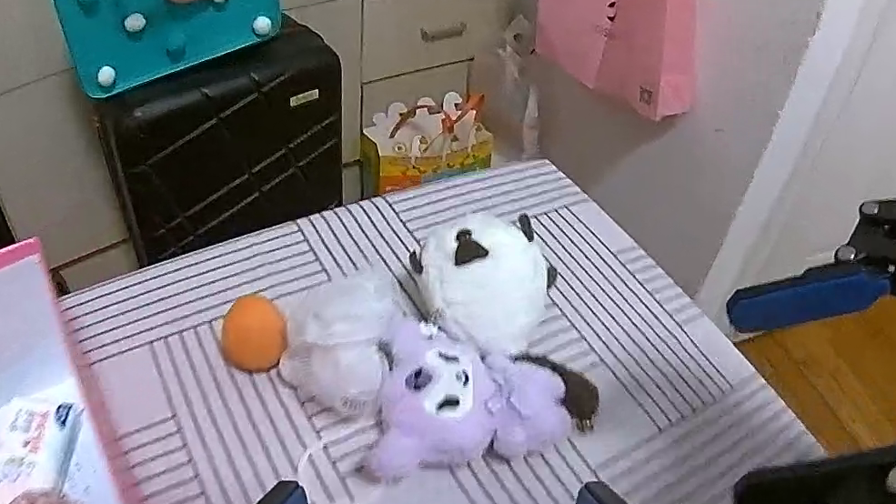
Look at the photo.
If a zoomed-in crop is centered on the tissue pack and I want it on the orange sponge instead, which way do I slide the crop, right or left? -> right
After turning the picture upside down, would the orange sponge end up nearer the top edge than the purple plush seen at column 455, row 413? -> no
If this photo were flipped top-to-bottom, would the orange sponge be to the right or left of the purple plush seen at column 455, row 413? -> left
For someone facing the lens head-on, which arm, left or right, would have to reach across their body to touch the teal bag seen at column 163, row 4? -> left
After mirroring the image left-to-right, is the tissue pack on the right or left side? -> right
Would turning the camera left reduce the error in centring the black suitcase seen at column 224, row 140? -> yes
